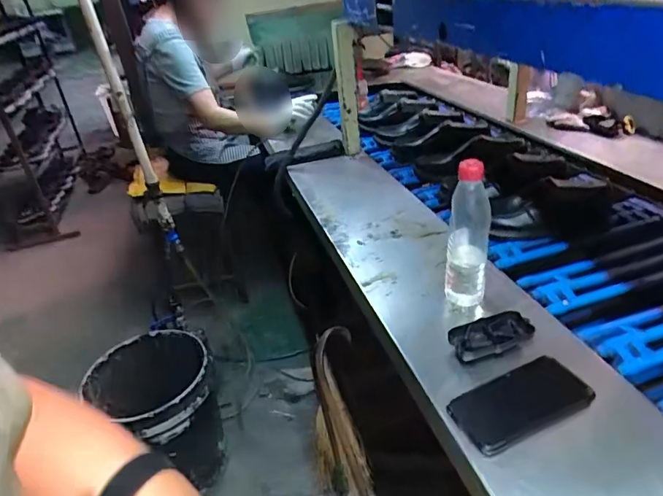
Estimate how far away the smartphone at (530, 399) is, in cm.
55.4
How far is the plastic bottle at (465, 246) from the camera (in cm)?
68.6
